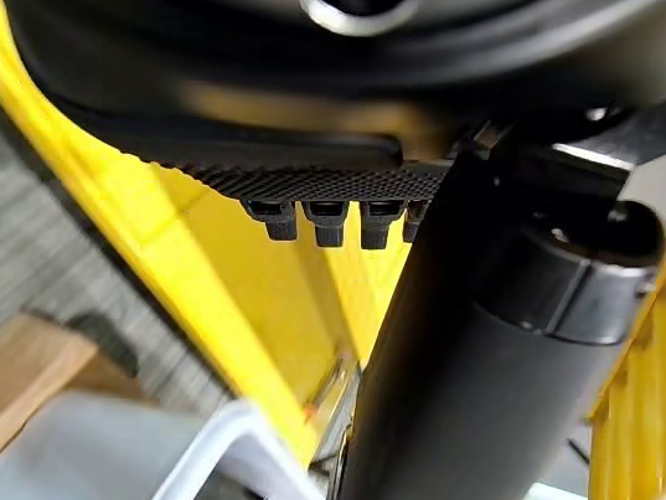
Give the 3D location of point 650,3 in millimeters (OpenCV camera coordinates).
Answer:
(32, -25, 37)

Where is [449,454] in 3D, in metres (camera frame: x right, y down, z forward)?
(0.021, 0.037, 0.064)

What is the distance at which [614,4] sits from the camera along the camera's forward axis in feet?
0.12

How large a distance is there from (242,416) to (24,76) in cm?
43.6

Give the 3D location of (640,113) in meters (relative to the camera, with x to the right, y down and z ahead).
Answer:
(0.041, -0.018, 0.049)

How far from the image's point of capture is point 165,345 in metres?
0.89

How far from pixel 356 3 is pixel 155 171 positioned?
0.61 meters

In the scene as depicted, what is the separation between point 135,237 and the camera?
0.58 m

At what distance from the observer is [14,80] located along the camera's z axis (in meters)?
0.44

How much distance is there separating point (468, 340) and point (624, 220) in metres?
0.03

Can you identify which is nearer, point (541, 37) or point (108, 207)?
point (541, 37)

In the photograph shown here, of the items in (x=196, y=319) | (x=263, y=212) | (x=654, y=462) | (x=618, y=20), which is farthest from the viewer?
(x=196, y=319)

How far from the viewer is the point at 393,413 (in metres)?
0.07

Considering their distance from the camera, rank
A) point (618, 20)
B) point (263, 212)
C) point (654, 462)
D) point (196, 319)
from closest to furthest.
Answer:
point (618, 20) → point (263, 212) → point (654, 462) → point (196, 319)

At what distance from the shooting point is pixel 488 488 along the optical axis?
0.217 ft

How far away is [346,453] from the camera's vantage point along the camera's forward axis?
0.08m

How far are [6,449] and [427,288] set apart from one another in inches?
22.24

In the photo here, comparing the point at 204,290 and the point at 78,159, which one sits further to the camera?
the point at 204,290

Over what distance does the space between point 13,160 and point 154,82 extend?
0.73 m

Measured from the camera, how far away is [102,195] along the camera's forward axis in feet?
1.74

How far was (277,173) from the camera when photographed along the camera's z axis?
0.09m

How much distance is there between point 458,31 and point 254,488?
0.67 m
